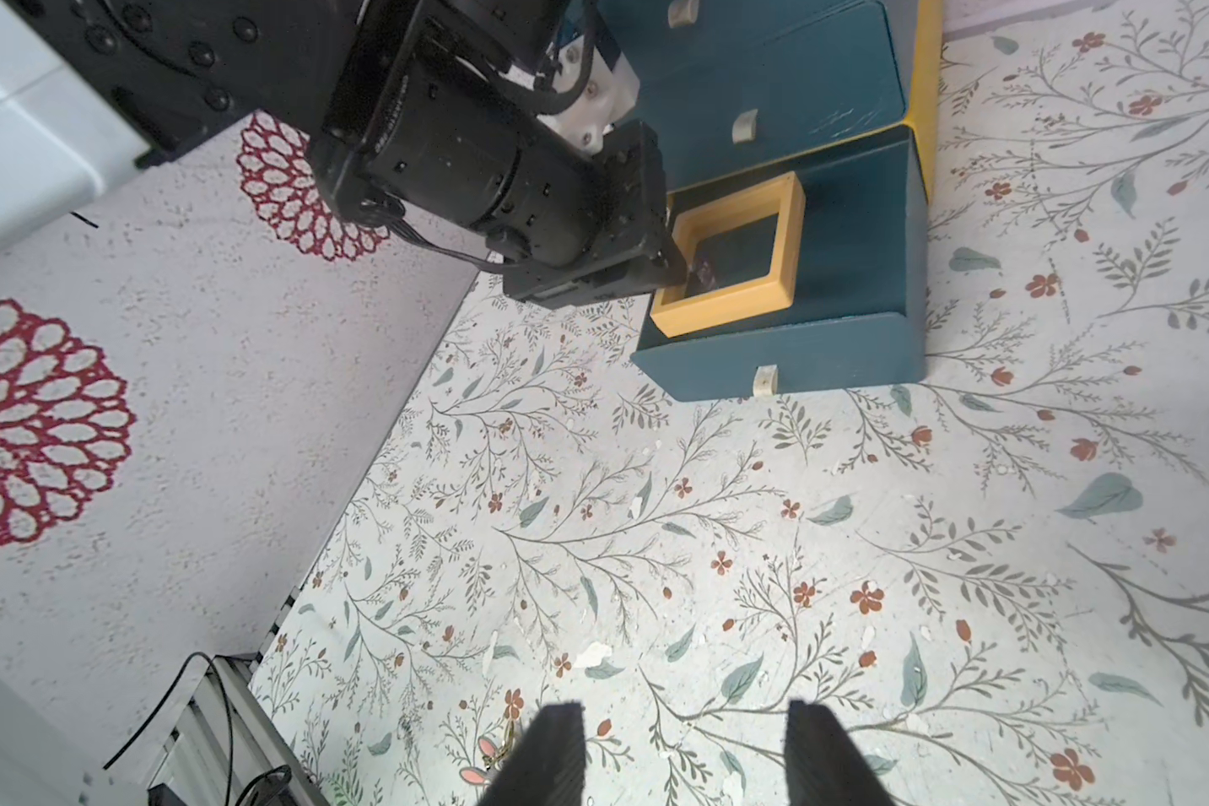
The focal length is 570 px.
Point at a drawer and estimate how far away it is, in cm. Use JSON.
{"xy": [820, 87], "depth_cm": 33.9}
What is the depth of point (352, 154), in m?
0.209
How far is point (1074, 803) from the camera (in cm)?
23.3
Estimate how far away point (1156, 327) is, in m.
0.295
